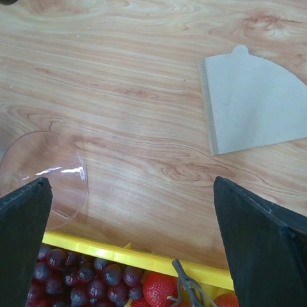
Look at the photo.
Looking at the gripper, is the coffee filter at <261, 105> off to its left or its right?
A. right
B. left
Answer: A
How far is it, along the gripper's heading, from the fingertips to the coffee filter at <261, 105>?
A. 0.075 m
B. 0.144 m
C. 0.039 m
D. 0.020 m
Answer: B
